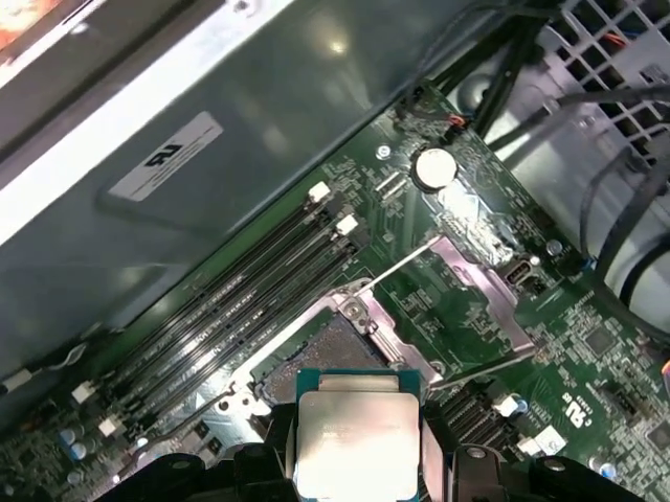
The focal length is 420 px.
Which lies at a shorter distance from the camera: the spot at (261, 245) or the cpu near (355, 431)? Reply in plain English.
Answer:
Between the cpu near (355, 431) and the spot at (261, 245), the nearer to the camera turns out to be the cpu near (355, 431).
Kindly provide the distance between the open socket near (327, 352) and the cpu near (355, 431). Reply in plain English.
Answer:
Taking depth into account, the open socket near (327, 352) and the cpu near (355, 431) are 6.5 cm apart.
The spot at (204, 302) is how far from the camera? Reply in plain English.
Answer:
Looking through the camera, the spot at (204, 302) is about 21.0 cm away.
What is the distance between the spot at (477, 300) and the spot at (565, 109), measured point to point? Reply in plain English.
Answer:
The spot at (565, 109) lies at a distance from the spot at (477, 300) of about 11.9 cm.
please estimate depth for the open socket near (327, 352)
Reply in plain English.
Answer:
The open socket near (327, 352) lies at roughly 20.8 cm from the camera.
